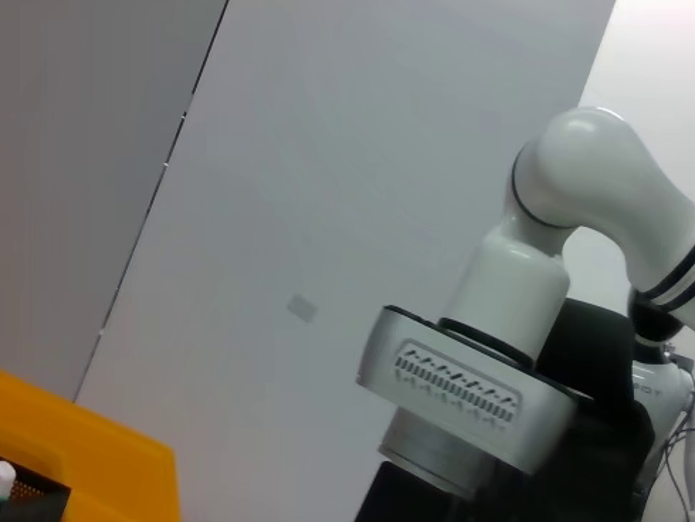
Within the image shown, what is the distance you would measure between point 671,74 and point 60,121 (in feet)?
7.57

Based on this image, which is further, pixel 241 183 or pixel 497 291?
pixel 241 183

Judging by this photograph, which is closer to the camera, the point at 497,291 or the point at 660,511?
the point at 497,291

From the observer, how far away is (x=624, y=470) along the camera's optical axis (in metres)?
1.75

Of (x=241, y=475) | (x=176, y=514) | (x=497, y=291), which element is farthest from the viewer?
(x=241, y=475)

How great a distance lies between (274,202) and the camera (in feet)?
3.02

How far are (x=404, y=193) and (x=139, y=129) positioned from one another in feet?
0.91

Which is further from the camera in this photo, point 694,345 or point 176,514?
point 694,345

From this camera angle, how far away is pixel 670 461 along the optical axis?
2.36 metres

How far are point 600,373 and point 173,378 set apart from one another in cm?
114.4

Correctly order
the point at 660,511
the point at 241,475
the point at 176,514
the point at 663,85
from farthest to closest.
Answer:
the point at 663,85, the point at 660,511, the point at 241,475, the point at 176,514

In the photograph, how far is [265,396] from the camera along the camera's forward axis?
2.965ft

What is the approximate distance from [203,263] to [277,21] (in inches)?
10.73

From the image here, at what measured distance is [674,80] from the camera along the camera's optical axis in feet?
8.65

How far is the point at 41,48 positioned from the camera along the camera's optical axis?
689 mm

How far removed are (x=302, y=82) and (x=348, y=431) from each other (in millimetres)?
374

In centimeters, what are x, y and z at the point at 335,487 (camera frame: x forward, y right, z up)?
(88.6, -1.2, -23.3)

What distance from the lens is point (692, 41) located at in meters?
2.68

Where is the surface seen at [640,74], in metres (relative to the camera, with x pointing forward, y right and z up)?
(2.670, 0.889, 0.567)

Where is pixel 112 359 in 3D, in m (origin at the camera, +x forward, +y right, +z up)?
(0.919, -0.251, -0.106)

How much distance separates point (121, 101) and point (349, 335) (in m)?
0.33

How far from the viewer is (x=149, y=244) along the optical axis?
0.93 m

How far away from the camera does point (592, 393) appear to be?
183.4cm
